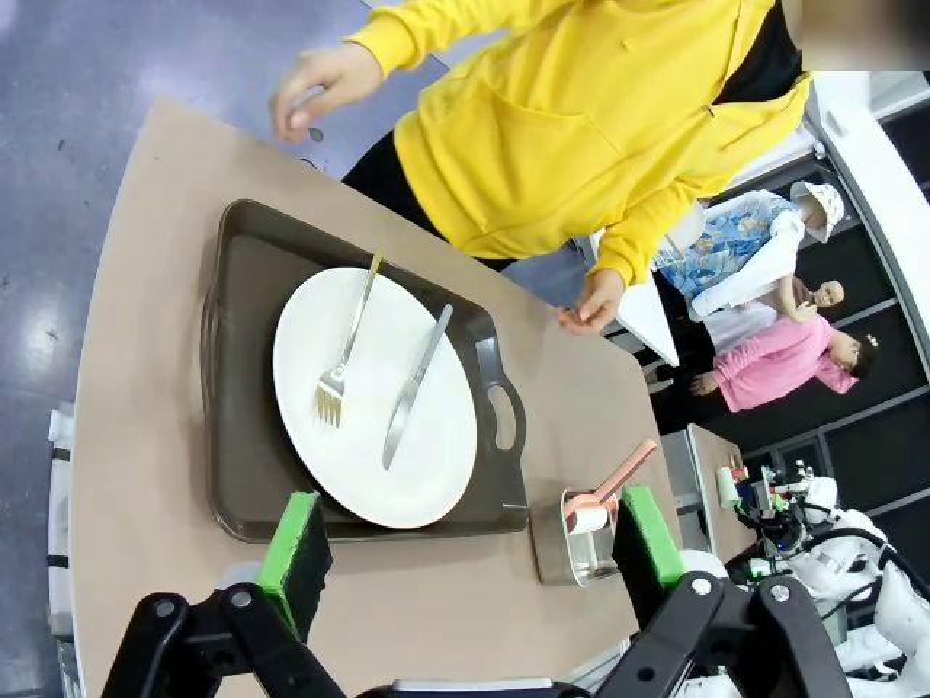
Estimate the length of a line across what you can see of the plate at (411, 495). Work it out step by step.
True size ≈ 25.2 cm
Edge pixels: (314, 277), (435, 520)
Size in pixels = √((435 - 314)² + (520 - 277)²) = 271 px
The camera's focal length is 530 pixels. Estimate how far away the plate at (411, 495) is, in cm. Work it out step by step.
Distance from the camera = focal length · true size / size in pixels = 530 · 25.2 / 271 = 49.3 cm
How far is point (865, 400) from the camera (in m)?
3.787
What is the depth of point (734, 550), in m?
2.073
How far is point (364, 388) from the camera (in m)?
0.485
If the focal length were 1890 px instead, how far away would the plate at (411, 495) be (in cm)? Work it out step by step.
Distance from the camera = focal length · true size / size in pixels = 1890 · 25.2 / 271 = 175.7 cm
